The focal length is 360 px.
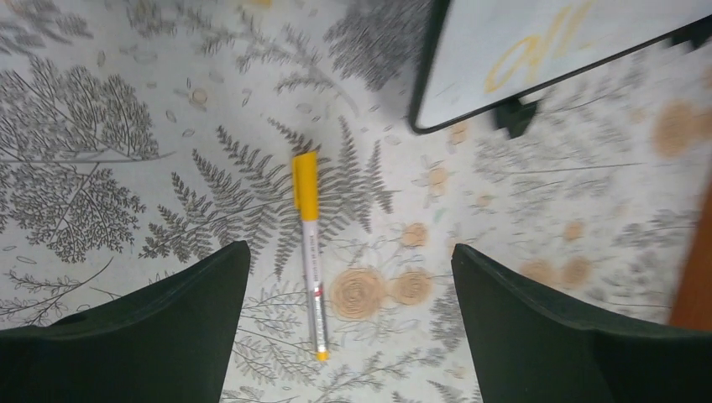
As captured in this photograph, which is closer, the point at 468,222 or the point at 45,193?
the point at 45,193

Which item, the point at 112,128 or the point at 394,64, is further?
the point at 394,64

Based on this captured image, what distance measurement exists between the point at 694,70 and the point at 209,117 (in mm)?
366

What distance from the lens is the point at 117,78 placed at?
188mm

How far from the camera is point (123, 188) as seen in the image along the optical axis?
20.0 cm

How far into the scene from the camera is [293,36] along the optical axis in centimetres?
20.6

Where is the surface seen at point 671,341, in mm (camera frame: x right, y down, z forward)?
(42, 18, 47)

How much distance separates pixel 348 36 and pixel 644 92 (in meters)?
0.24

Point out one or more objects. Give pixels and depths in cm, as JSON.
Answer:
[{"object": "yellow-capped white marker pen", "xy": [309, 252], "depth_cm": 22.6}]

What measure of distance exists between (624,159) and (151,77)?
1.112 feet

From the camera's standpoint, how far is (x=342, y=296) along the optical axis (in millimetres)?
249

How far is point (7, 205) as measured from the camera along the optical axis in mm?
188

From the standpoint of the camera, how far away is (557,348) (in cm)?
7.3

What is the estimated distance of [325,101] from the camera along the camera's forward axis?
0.22 m

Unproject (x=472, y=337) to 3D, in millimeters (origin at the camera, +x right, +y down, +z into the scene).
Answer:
(40, 46, 126)

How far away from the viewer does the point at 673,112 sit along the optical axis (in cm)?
28.9

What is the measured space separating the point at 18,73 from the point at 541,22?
252 millimetres

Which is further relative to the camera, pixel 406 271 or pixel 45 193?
pixel 406 271
